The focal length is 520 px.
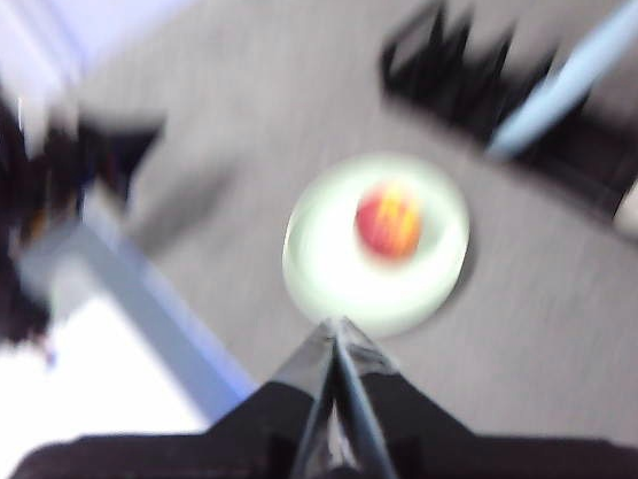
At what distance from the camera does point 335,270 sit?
1.891 feet

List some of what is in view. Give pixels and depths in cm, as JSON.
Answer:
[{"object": "apple", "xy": [390, 219], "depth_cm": 51.6}]

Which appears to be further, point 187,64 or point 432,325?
point 187,64

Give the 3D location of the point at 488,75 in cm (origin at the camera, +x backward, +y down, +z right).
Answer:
(-64.2, -20.6, 21.2)

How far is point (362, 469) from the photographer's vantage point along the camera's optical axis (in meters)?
0.091

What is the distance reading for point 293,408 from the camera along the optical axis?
0.286ft

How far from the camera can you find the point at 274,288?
0.579 m

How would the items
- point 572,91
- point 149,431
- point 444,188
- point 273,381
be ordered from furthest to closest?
point 444,188 > point 149,431 > point 572,91 > point 273,381

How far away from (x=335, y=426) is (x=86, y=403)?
50.2 centimetres

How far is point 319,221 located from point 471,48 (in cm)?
34.4

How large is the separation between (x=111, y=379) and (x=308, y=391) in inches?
20.49

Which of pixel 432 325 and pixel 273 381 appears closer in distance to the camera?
pixel 273 381

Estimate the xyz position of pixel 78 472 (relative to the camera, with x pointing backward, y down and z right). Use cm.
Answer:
(-5.4, 2.4, -2.4)

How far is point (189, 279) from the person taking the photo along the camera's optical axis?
60.5 cm

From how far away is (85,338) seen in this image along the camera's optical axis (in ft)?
1.920

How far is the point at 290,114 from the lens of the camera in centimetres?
72.6

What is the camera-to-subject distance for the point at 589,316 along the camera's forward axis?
1.633 ft

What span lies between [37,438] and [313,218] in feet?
1.197
